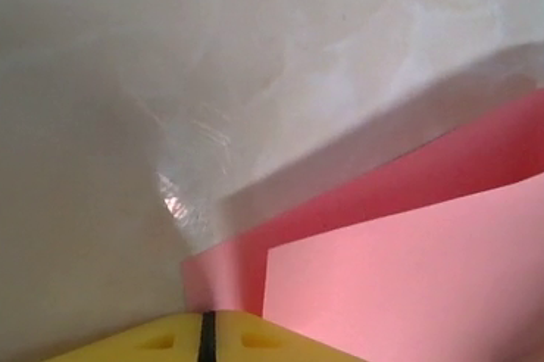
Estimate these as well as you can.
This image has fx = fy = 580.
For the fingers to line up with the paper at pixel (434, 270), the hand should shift 4.4 cm right.
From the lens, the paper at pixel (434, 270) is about 11.1 cm away.
